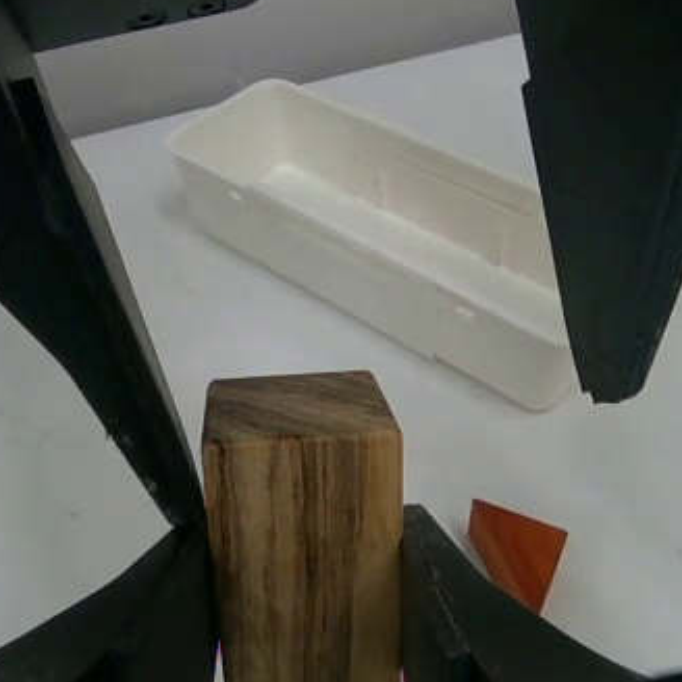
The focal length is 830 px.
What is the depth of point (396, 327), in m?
0.437
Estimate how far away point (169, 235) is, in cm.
51.6
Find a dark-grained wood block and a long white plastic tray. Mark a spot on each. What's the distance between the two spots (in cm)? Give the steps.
Dark-grained wood block: at (302, 448), depth ≈ 12.3 cm
Long white plastic tray: at (416, 240), depth ≈ 49.9 cm
Difference across the image ≈ 12.5 cm
Depth difference = 49.9 − 12.3 = 37.6 cm
Total distance = √(difference across the image² + depth difference²) = √(12.5² + 37.6²) = 39.6 cm
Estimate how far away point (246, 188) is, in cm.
44.3
